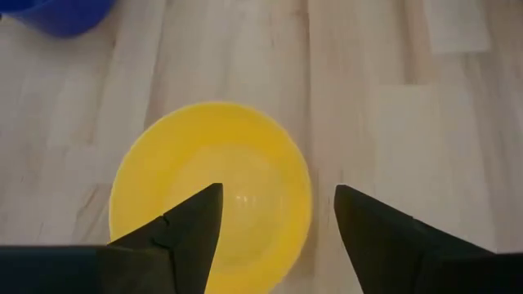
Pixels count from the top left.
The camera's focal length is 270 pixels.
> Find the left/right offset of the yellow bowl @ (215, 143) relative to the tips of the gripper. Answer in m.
0.044 left
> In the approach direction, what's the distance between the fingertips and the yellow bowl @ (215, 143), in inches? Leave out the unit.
3.5
